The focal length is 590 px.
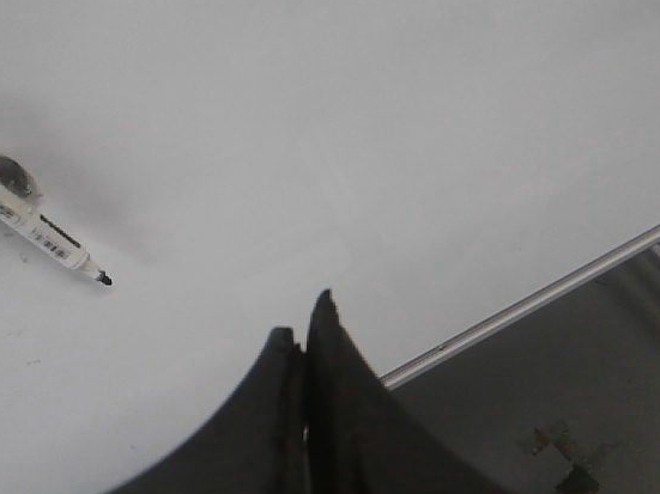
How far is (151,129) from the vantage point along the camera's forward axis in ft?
1.098

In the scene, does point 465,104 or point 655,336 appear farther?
point 655,336

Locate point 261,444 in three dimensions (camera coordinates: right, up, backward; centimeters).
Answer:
(-0.9, -2.5, -7.5)

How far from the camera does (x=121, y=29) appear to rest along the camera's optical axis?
308 mm

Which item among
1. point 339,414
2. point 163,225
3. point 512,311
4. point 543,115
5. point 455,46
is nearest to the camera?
point 339,414

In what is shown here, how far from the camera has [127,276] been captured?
1.199 feet

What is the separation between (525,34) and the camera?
15.86 inches

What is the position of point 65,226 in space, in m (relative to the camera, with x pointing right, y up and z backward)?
(-0.154, 0.012, -0.339)

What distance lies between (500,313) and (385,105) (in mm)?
219

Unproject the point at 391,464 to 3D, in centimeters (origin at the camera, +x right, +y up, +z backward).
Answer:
(0.7, -2.6, -7.2)

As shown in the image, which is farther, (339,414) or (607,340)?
(607,340)

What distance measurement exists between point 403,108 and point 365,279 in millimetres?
127

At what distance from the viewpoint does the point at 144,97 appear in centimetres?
32.6

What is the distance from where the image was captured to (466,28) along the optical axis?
385mm

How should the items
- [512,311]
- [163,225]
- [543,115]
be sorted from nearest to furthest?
[163,225] → [543,115] → [512,311]

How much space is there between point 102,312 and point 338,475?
323 millimetres

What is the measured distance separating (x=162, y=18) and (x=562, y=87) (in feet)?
0.934

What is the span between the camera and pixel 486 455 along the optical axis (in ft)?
3.727

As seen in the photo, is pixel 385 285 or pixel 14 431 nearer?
pixel 14 431

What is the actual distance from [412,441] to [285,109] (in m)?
0.305

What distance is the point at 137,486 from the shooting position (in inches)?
2.53

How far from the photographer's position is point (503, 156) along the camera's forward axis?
0.438m

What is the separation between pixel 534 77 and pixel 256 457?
40.7cm
